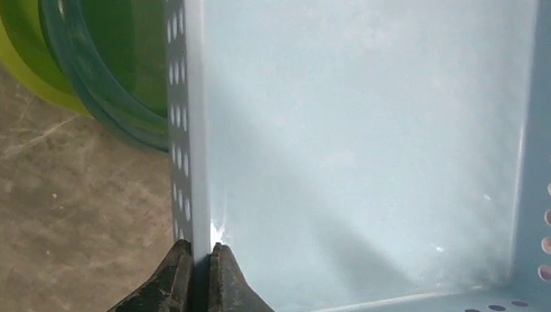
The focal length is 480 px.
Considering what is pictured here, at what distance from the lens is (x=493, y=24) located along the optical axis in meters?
0.269

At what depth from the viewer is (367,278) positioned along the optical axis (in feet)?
0.826

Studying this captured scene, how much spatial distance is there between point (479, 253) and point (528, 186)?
0.142 feet

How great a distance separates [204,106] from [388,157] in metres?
0.141

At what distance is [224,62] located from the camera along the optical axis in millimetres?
208

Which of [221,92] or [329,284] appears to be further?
[329,284]

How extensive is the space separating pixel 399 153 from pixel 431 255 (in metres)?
0.060

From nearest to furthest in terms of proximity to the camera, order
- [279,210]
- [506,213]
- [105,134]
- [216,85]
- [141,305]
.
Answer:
[141,305] → [216,85] → [279,210] → [506,213] → [105,134]

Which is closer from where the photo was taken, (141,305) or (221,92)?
(141,305)

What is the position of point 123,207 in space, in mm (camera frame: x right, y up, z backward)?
(-126, -42, -388)

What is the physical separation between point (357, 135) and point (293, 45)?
0.178 feet

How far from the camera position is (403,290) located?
26.1 cm

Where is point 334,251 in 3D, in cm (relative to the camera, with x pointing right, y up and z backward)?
(2.9, -4.8, -24.2)

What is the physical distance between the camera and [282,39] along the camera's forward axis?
222 millimetres

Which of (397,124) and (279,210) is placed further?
(397,124)

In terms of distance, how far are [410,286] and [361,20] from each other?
0.457 ft

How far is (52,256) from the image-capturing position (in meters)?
0.350

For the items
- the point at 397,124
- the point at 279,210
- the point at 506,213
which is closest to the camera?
the point at 279,210

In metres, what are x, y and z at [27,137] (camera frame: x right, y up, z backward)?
(-0.173, 0.013, -0.322)

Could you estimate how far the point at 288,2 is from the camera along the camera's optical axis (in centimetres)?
22.2

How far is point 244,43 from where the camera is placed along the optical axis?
212mm

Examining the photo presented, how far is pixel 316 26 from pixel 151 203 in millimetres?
239

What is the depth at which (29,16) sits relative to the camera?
23.1cm
